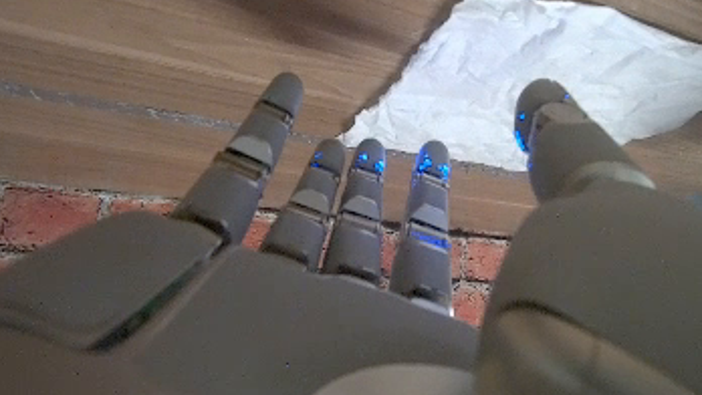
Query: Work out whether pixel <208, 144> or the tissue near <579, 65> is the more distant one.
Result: pixel <208, 144>
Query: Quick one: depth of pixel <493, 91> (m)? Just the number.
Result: 0.252
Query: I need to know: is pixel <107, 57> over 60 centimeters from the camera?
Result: No.
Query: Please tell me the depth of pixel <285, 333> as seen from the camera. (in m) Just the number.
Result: 0.064
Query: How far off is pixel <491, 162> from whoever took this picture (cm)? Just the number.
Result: 37.5
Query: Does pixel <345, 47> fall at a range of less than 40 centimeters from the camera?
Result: Yes.
